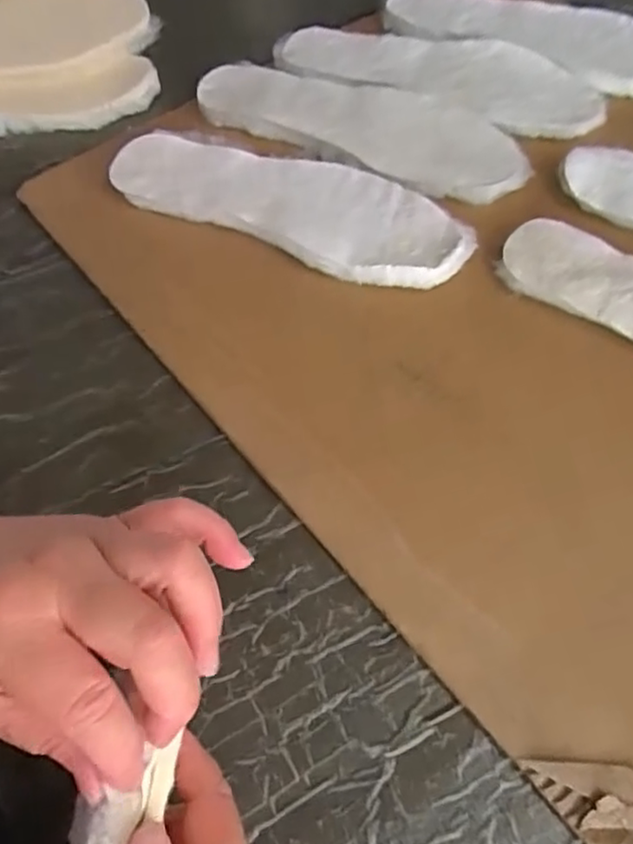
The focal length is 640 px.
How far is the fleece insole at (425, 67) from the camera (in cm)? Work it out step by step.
Opposite edges: (293, 33), (605, 119)
Real span ≈ 28.9 cm
Apparent span = sqrt((605 - 293)^2 + (119 - 33)^2) = 324 px
Depth = focal length * real span / apparent span = 640 * 28.9 / 324 = 57.1 cm
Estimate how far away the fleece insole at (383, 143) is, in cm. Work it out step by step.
Opposite edges: (209, 73), (528, 180)
Real span ≈ 28.0 cm
Apparent span = sqrt((528 - 209)^2 + (180 - 73)^2) = 336 px
Depth = focal length * real span / apparent span = 640 * 28.0 / 336 = 53.3 cm
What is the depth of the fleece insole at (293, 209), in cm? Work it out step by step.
Opposite edges: (127, 143), (463, 266)
Real span ≈ 27.6 cm
Apparent span = sqrt((463 - 127)^2 + (266 - 143)^2) = 358 px
Depth = focal length * real span / apparent span = 640 * 27.6 / 358 = 49.3 cm
